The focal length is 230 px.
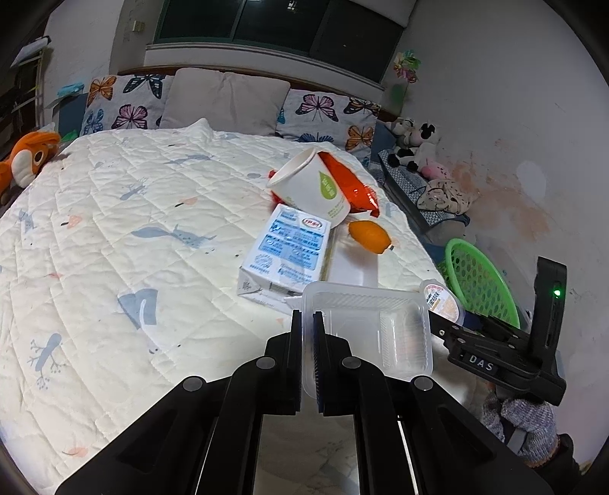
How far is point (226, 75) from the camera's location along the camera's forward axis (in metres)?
0.823

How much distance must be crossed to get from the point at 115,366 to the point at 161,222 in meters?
0.174

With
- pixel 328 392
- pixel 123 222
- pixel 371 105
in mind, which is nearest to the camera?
pixel 328 392

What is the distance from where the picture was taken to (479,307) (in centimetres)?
46.1

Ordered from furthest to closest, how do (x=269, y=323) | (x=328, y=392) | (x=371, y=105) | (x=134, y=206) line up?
(x=371, y=105) > (x=134, y=206) > (x=269, y=323) > (x=328, y=392)

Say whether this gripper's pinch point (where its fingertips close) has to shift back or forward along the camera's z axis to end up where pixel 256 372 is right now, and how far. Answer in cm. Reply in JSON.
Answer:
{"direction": "back", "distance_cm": 6.2}

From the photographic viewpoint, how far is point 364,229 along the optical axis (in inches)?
9.11

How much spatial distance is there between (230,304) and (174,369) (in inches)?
3.12

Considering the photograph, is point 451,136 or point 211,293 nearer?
point 211,293

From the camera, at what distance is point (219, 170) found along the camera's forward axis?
1.142 feet

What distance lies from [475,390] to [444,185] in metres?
1.084

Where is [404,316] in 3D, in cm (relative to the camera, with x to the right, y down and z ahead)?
(7.4, 4.2, 15.8)

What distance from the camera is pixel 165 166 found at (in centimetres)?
32.0

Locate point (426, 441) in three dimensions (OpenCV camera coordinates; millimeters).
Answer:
(31, 47, 40)

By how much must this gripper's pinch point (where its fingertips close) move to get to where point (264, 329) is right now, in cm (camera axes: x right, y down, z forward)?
(-3.4, 2.6, 6.6)

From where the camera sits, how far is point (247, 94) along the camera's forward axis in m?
0.872

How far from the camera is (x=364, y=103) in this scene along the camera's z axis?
3.434 ft

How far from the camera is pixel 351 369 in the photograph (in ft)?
0.229

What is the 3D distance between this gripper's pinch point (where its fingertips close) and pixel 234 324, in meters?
0.087

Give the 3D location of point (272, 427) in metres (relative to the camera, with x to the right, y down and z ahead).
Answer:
(-0.023, 0.124, 0.139)

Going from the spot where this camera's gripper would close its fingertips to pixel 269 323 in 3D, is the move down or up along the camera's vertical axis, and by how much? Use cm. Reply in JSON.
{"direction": "down", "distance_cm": 2.2}

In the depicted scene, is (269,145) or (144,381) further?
(269,145)

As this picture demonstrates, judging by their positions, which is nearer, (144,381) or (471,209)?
(144,381)

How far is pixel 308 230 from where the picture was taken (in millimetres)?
237

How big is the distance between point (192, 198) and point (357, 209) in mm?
220

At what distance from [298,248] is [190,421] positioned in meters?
0.179

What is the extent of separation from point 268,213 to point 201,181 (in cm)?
12.3
